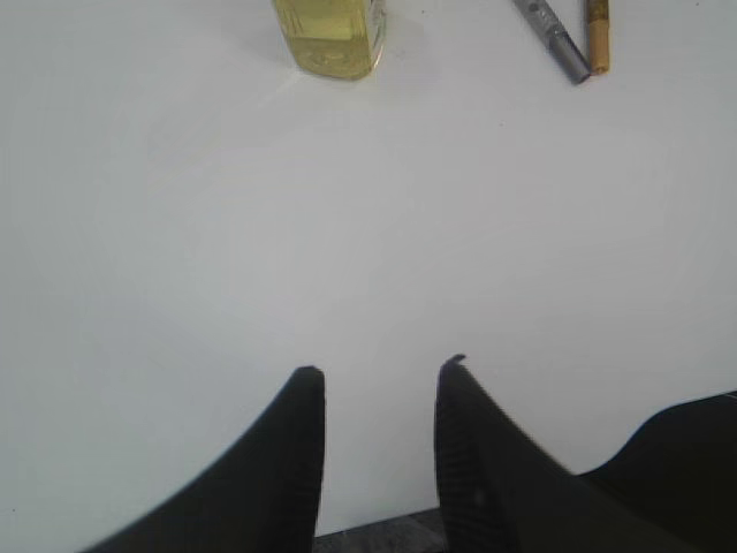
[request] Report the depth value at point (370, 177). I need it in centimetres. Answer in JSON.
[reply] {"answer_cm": 37.6}
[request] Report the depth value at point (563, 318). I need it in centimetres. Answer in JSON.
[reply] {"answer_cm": 35.3}
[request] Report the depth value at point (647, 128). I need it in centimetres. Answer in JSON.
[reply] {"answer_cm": 37.1}
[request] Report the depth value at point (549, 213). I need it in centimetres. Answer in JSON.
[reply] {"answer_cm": 36.5}
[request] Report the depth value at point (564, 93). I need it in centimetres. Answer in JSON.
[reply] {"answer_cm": 37.8}
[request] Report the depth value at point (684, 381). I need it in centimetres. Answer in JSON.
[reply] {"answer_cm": 34.2}
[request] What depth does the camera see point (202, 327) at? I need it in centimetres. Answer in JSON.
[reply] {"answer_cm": 36.6}
